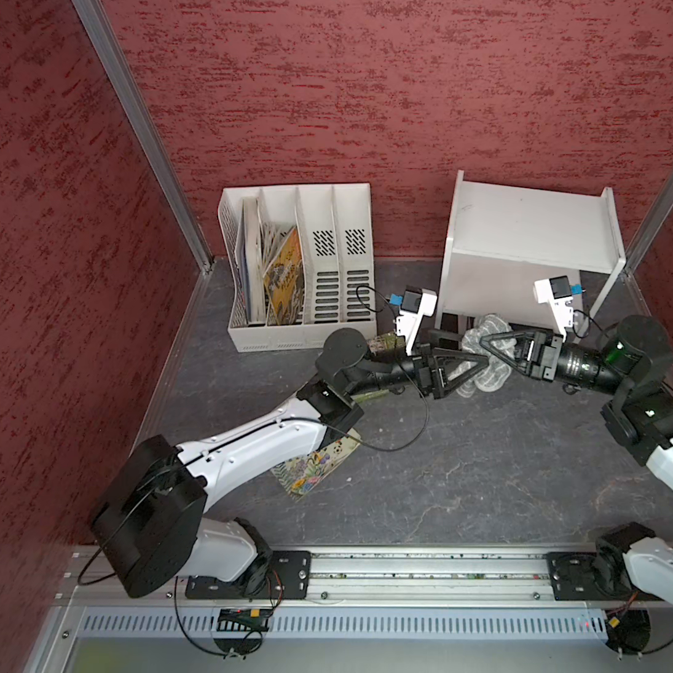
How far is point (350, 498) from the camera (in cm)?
83.9
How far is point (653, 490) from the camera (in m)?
0.853
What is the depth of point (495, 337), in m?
0.629
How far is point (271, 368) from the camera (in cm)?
101.5
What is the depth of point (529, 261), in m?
0.767
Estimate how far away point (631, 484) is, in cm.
86.1
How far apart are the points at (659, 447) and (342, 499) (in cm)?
56.0
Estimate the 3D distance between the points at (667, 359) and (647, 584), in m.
0.347
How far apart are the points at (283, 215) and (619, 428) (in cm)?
81.9
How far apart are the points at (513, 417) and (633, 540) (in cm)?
32.6
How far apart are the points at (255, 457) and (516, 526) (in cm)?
54.3
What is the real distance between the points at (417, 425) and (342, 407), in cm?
36.0
